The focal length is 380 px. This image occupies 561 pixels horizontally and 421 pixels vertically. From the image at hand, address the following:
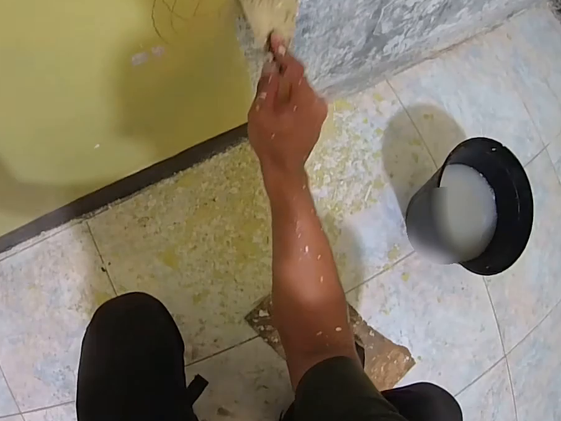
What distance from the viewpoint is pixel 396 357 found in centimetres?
79.0

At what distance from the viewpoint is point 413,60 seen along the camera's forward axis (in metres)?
0.833

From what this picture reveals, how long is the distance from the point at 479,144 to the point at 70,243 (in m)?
0.886

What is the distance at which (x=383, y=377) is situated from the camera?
2.571 feet

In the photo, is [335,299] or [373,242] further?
[373,242]

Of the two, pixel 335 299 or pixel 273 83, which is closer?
pixel 273 83

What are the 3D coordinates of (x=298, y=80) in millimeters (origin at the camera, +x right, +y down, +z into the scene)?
(22, -128, 368)

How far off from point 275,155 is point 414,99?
620 mm

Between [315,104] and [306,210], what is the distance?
11.3cm

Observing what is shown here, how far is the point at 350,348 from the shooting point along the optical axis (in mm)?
421

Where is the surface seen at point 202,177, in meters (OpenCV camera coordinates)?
(-0.168, -0.070, 0.802)

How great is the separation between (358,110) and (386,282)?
0.384m

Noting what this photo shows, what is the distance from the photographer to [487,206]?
68.9cm

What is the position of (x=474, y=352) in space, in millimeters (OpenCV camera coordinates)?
(499, 344, 805)

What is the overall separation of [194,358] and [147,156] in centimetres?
43.7

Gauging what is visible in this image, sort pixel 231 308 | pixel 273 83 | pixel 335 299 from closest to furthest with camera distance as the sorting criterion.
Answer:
1. pixel 273 83
2. pixel 335 299
3. pixel 231 308

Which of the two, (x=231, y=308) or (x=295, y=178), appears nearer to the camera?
(x=295, y=178)

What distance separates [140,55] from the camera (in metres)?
0.358

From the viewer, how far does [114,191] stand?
762mm

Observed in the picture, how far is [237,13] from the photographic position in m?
0.374

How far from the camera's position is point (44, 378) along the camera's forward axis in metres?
0.718

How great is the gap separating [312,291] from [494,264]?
1.496ft

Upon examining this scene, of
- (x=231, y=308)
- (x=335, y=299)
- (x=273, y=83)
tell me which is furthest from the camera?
(x=231, y=308)
